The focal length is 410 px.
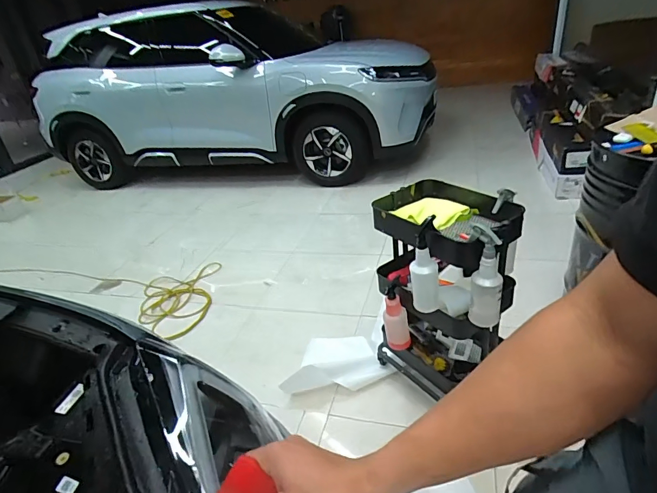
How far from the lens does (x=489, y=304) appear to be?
1149 millimetres

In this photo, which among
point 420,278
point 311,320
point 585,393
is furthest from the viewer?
point 311,320

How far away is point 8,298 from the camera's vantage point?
2.174ft

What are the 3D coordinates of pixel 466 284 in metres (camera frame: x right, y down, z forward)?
(0.480, 0.131, 1.419)

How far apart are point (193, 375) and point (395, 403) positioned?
118.0cm

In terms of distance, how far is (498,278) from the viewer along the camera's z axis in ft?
3.627

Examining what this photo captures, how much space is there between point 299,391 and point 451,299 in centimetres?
73.1

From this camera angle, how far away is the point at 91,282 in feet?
8.062

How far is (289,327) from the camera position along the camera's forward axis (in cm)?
199.7

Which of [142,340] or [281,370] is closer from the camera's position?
[142,340]

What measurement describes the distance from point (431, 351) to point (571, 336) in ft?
4.598

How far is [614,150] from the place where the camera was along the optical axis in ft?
4.194

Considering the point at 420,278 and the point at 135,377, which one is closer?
the point at 135,377

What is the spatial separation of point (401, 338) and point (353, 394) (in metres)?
0.357

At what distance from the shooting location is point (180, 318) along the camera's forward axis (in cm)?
224.2

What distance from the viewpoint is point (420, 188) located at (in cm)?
147.0

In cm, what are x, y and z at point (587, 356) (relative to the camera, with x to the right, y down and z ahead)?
(19.1, 8.1, 30.0)

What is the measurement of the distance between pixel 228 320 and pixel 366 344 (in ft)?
2.385

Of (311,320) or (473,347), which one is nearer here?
(473,347)

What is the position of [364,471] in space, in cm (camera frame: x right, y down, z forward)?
(3.2, 19.7, 35.6)

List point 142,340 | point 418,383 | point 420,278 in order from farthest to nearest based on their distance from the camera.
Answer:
point 418,383, point 420,278, point 142,340

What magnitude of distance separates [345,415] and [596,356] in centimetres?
138.4

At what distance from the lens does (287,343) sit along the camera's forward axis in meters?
1.879
